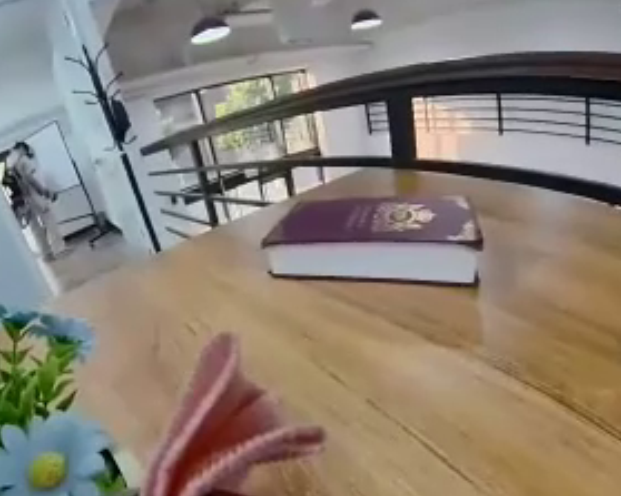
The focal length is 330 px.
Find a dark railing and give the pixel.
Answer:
(533, 101)

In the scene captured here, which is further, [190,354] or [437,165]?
[437,165]

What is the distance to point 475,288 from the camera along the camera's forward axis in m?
0.334

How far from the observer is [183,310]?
0.354 meters

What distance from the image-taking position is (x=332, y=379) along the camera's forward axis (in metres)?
0.240

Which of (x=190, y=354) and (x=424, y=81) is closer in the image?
(x=190, y=354)

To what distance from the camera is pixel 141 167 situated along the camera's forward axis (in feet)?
7.224

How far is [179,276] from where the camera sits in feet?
1.451

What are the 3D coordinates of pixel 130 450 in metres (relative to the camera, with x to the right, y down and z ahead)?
(-0.116, 0.138, 0.179)

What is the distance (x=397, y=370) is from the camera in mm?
244

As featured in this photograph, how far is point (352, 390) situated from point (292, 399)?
4.2 cm

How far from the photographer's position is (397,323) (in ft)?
0.966

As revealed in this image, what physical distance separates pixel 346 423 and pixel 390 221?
0.233 m

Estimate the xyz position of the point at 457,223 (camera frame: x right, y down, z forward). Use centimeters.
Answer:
(14.6, -2.7, 35.7)

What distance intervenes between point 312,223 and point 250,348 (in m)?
0.178

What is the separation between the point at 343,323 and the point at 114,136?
223.9 cm

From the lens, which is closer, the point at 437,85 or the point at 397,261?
the point at 397,261

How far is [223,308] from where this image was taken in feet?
1.145
